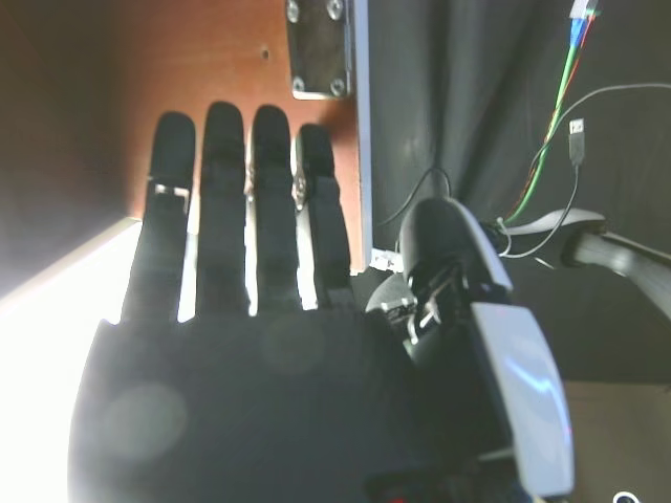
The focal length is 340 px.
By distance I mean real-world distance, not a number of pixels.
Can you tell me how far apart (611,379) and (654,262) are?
801mm

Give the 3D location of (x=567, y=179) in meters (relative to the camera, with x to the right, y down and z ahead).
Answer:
(0.530, -0.209, 0.749)

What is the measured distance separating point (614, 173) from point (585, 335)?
47.0 cm

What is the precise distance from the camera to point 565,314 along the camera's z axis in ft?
3.023

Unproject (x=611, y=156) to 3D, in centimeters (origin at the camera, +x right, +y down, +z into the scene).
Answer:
(61.2, -25.4, 71.3)

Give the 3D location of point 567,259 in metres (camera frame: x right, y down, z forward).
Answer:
(0.358, -0.017, 0.508)

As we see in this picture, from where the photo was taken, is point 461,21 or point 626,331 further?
point 626,331

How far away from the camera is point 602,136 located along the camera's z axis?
0.693m

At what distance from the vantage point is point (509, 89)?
2.179 ft

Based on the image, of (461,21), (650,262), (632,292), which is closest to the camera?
(650,262)

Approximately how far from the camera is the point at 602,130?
68.7cm

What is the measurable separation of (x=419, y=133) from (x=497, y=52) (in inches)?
8.07

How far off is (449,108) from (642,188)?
501 mm

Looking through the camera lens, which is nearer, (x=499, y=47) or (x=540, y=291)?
(x=499, y=47)

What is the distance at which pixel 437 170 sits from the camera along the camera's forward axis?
2.489 ft

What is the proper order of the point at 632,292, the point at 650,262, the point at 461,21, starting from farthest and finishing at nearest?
the point at 632,292
the point at 461,21
the point at 650,262

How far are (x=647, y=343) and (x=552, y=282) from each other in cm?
35.8

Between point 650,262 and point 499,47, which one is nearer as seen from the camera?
point 650,262

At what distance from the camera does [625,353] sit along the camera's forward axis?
0.940m

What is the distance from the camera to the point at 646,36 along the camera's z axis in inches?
23.21

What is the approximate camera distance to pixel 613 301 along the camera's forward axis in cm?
86.7

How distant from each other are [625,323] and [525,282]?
31.0 centimetres

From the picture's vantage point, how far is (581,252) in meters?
0.496
